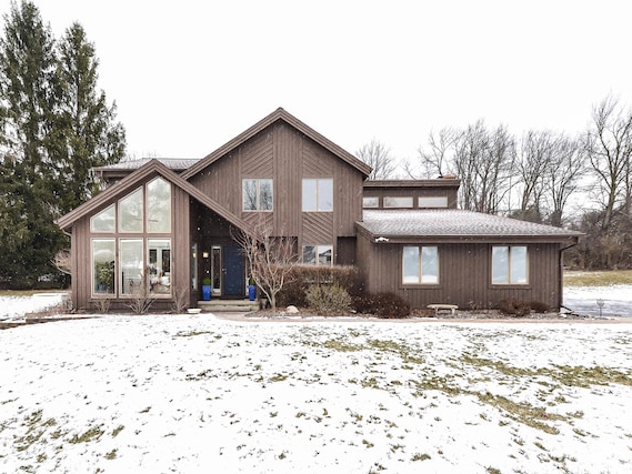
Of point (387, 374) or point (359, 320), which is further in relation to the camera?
point (359, 320)

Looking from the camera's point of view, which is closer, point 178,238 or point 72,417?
point 72,417

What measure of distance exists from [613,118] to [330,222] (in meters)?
35.8

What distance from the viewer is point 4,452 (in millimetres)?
3672

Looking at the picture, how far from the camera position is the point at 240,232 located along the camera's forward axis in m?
13.1

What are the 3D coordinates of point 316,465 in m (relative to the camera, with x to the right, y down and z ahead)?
(-0.01, 2.51, 3.37)

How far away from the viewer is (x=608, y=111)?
31601 mm

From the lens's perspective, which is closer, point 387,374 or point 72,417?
point 72,417

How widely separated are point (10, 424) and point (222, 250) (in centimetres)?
947

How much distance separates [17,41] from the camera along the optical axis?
18710mm

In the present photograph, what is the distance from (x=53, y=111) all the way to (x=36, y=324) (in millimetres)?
17261

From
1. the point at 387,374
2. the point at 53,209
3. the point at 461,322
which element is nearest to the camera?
the point at 387,374

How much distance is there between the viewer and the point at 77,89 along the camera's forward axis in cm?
2015

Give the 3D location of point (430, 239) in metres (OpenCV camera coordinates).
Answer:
(4.18, 0.08, 11.39)

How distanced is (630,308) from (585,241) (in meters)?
21.3

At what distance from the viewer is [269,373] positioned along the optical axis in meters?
5.54

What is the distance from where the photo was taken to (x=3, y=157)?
57.0 ft

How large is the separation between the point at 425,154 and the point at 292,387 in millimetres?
37557

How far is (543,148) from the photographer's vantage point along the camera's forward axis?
34193 millimetres

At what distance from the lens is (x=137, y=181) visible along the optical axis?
34.2ft

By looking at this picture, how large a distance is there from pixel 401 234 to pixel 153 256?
889 centimetres

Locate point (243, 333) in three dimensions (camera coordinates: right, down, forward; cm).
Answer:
(-190, 253, 802)

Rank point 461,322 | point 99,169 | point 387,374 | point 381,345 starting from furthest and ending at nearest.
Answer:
1. point 99,169
2. point 461,322
3. point 381,345
4. point 387,374
